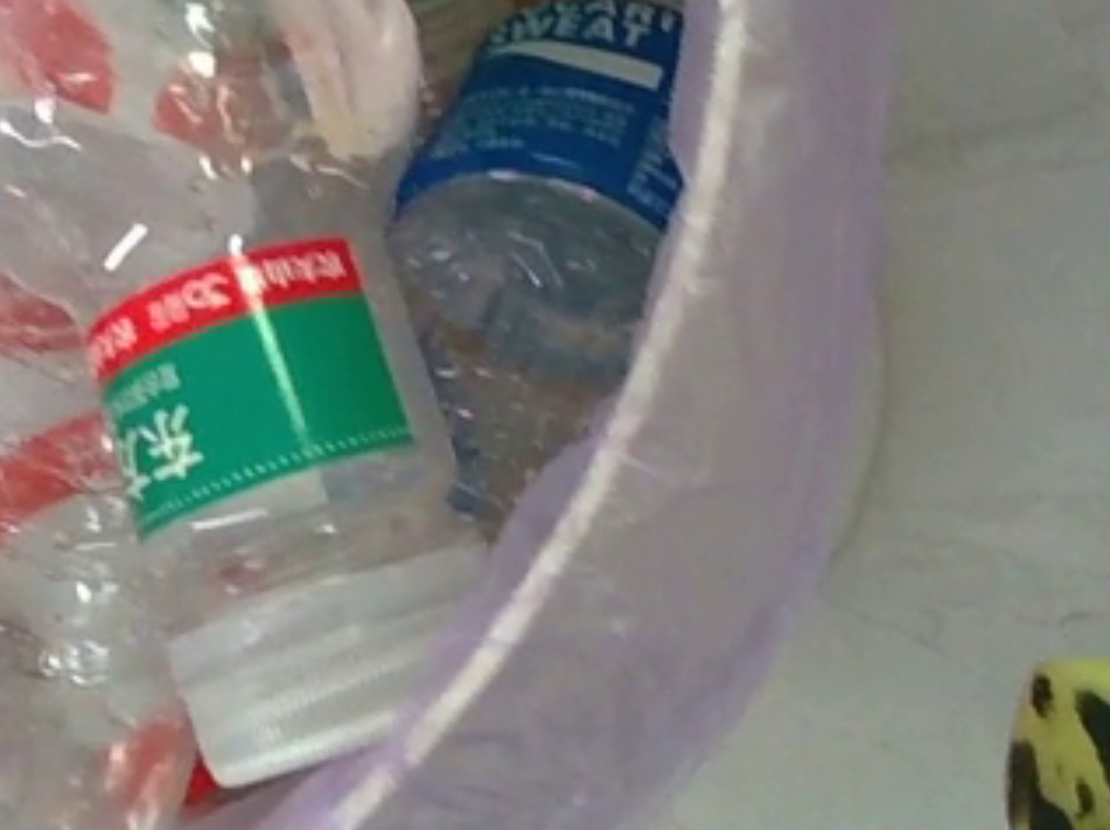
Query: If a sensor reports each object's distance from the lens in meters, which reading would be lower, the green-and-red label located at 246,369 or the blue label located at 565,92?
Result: the green-and-red label
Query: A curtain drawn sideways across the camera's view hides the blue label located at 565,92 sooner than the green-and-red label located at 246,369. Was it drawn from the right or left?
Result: right
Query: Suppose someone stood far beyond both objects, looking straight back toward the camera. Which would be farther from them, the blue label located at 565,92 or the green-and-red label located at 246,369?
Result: the green-and-red label
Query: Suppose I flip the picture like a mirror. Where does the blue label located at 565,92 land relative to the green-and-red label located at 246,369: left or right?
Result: left
